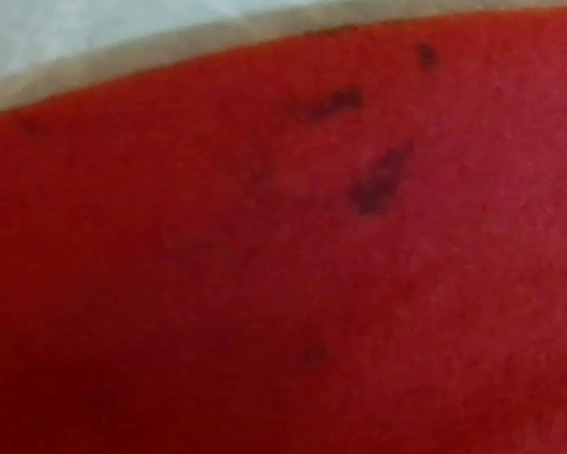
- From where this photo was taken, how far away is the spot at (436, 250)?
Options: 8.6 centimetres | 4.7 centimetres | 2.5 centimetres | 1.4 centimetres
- 8.6 centimetres
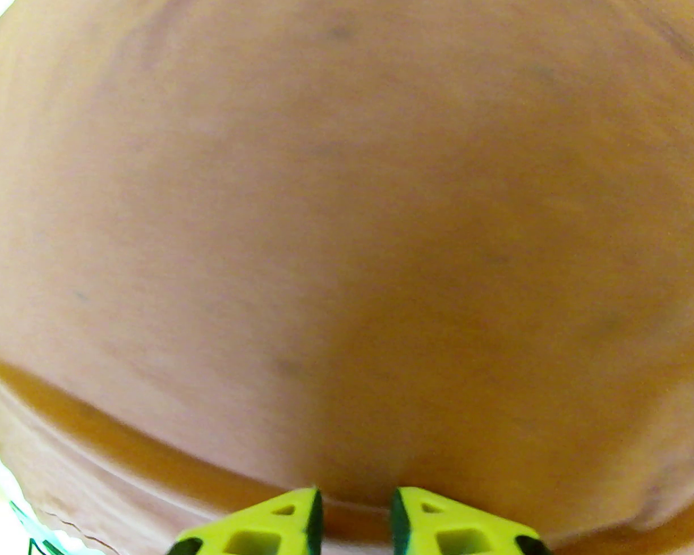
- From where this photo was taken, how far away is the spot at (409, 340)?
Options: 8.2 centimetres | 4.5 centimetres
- 8.2 centimetres
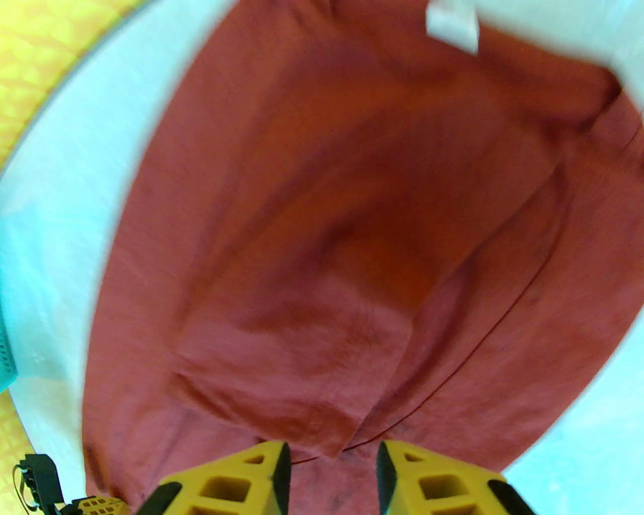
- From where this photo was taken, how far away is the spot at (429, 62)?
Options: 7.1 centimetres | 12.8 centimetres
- 12.8 centimetres
